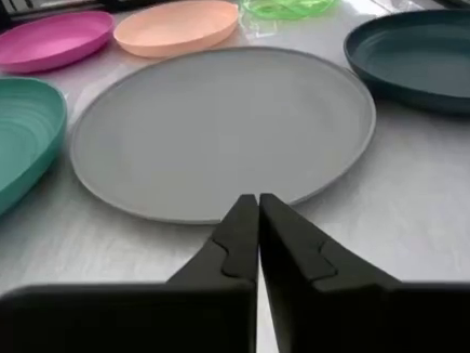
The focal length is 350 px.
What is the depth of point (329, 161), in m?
0.262
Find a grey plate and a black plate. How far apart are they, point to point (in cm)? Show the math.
Grey plate: pixel (231, 121), depth ≈ 32.4 cm
Black plate: pixel (450, 61), depth ≈ 35.8 cm
Difference across the image ≈ 23.6 cm
Depth difference = 35.8 - 32.4 = 3.4 cm
Straight-line distance = √(difference across the image² + depth difference²) = √(23.6² + 3.4²) = 23.8 cm
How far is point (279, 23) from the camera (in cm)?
51.8
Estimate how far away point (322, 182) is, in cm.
23.9
